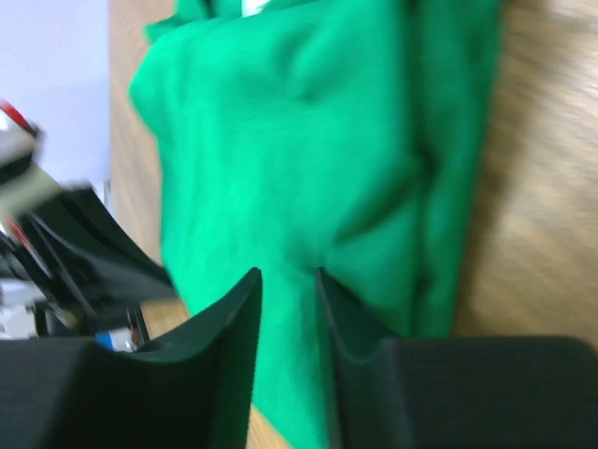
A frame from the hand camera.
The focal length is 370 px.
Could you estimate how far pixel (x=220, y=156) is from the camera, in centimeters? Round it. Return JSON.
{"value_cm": 19}
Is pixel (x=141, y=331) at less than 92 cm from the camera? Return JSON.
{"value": true}
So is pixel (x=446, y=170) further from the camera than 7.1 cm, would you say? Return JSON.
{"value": true}
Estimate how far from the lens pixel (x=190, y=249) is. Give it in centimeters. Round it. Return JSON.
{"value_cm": 23}
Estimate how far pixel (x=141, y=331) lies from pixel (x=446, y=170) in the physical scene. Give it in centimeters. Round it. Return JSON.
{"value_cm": 60}
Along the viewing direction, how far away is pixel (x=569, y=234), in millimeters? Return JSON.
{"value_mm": 84}
